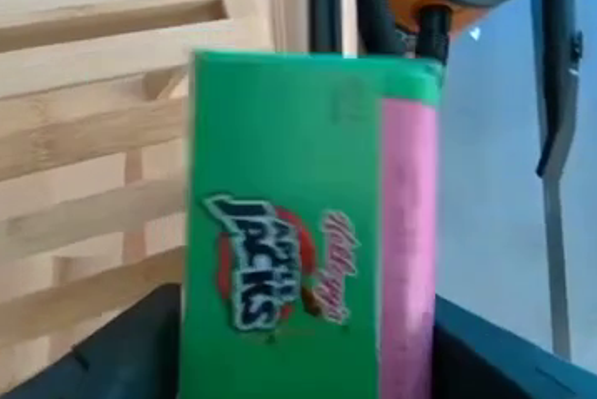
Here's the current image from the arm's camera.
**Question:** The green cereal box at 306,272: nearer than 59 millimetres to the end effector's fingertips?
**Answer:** Yes.

